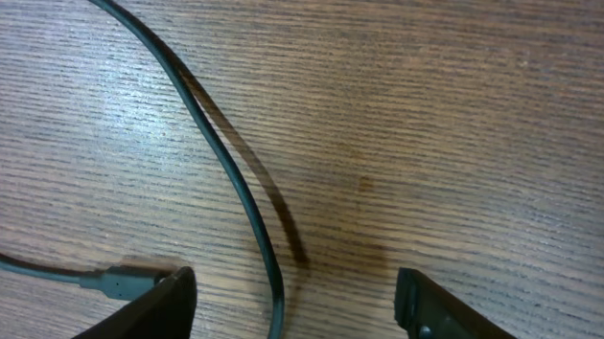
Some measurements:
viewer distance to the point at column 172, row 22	11 centimetres
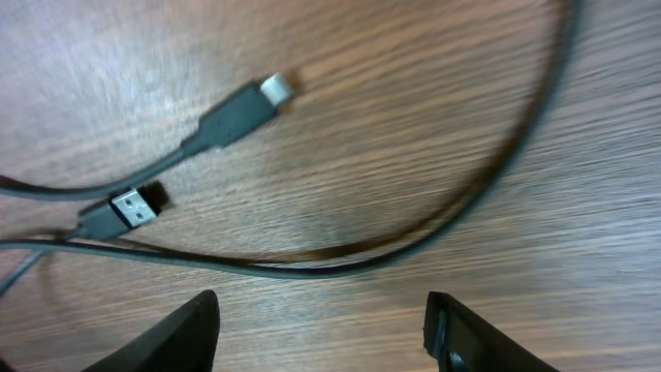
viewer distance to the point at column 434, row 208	11 centimetres
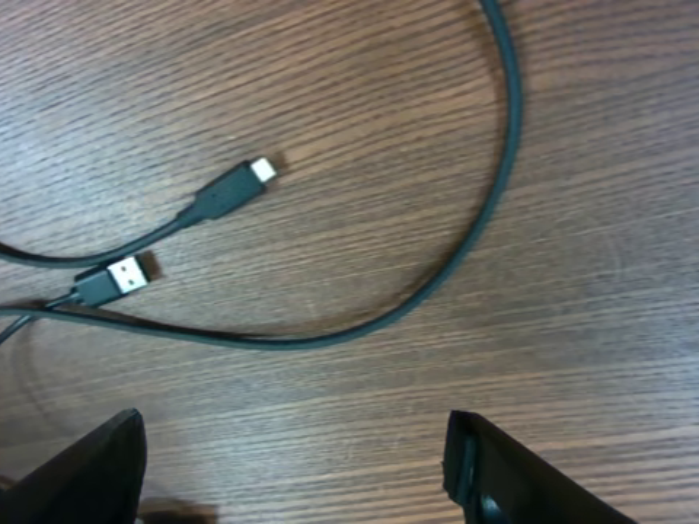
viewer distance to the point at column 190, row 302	18 centimetres
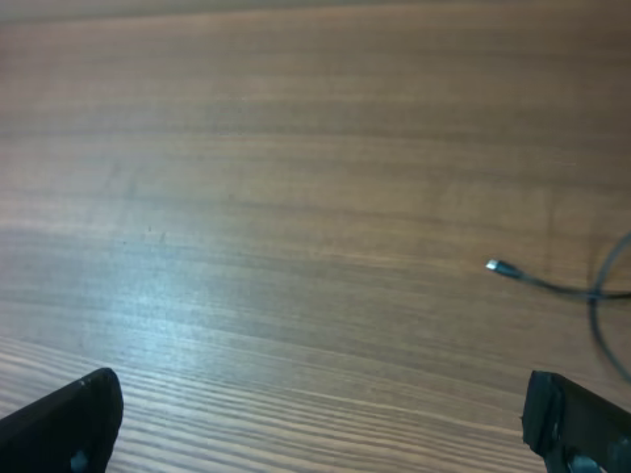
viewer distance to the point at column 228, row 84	55 centimetres
